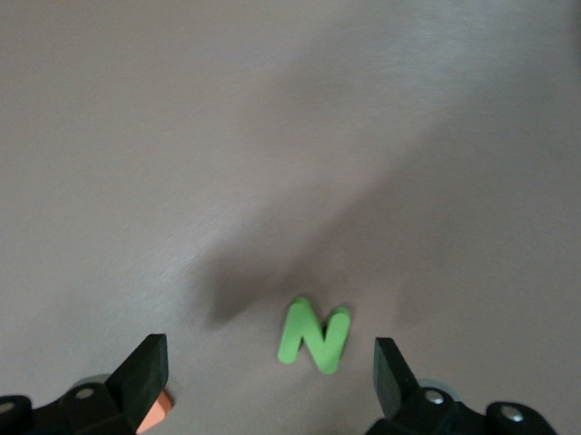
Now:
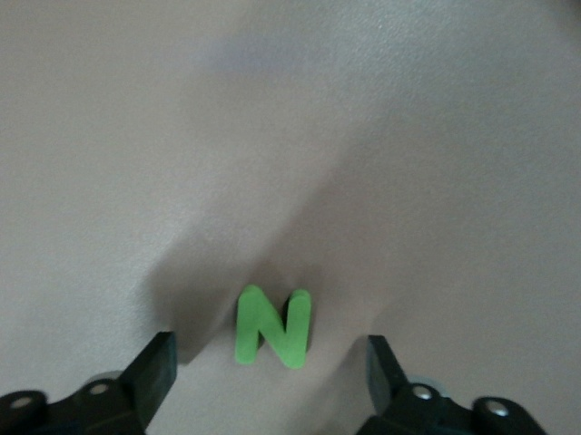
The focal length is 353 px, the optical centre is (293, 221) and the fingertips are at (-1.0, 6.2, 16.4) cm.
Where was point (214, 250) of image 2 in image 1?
[258, 255]
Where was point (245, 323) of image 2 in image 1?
[291, 329]
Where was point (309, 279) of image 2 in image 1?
[348, 290]
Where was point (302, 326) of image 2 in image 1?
[341, 334]
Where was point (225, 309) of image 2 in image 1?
[273, 313]
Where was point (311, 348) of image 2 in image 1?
[346, 355]
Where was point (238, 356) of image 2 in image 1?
[280, 356]
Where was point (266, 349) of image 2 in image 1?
[305, 353]
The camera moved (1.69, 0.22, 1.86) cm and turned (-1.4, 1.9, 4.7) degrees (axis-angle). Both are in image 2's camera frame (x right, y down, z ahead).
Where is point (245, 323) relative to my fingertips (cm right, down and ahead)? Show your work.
Match in image 1: (291, 329)
Lens distortion: small
Without the rotation = (291, 329) rotated by (1.4, -1.9, -4.7) degrees = (288, 320)
Shift in x = 288 − 245 = 43 px
Pixels from centre = 288 − 293 = -5 px
Depth = (focal length × move right − pixels from centre × move ahead) ÷ shift = (353 × 1.69 − (-5) × 1.86) ÷ 43 = (596.57 − (-9.3)) ÷ 43 = 605.87 ÷ 43 = 14.1 cm
Right of the camera = (x − centre x) × depth ÷ focal length = (245 − 293) × 14.1 ÷ 353 = -1.9 cm
Down from the camera = (y − centre y) × depth ÷ focal length = (323 − 221) × 14.1 ÷ 353 = 4.1 cm
Offset = (right, down, depth) − fingertips = (-1.9, 4.1, 14.1) − (-1.0, 6.2, 16.4) = (-0.9, -2.1, -2.3) cm
Between the fingers? no
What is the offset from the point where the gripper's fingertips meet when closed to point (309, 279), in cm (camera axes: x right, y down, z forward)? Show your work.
Match in image 1: (348, 290)
Lens distortion: small
Without the rotation = (348, 290) rotated by (1.4, -1.9, -4.7) degrees = (341, 277)
Shift in x = 341 − 309 = 32 px
Pixels from centre = 341 − 293 = 48 px
Depth = (focal length × move right − pixels from centre × move ahead) ÷ shift = (353 × 1.69 − 48 × 1.86) ÷ 32 = (596.57 − 89.28) ÷ 32 = 507.29 ÷ 32 = 15.9 cm
Right of the camera = (x − centre x) × depth ÷ focal length = (309 − 293) × 15.9 ÷ 353 = 0.7 cm
Down from the camera = (y − centre y) × depth ÷ focal length = (279 − 221) × 15.9 ÷ 353 = 2.6 cm
Offset = (right, down, depth) − fingertips = (0.7, 2.6, 15.9) − (-1.0, 6.2, 16.4) = (1.7, -3.6, -0.5) cm
Between the fingers? no
